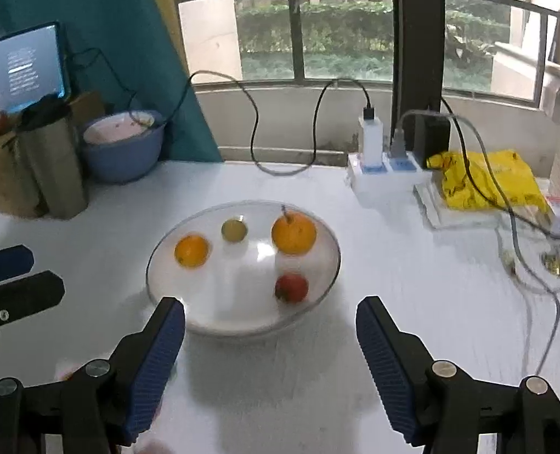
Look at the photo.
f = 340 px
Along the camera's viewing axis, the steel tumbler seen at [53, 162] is 35.2 cm out.
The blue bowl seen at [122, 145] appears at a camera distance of 41.7 cm.
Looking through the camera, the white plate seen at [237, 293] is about 28.9 cm away.
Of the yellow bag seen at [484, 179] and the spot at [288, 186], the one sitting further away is the spot at [288, 186].
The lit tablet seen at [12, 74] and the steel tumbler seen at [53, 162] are 25.6 cm apart.
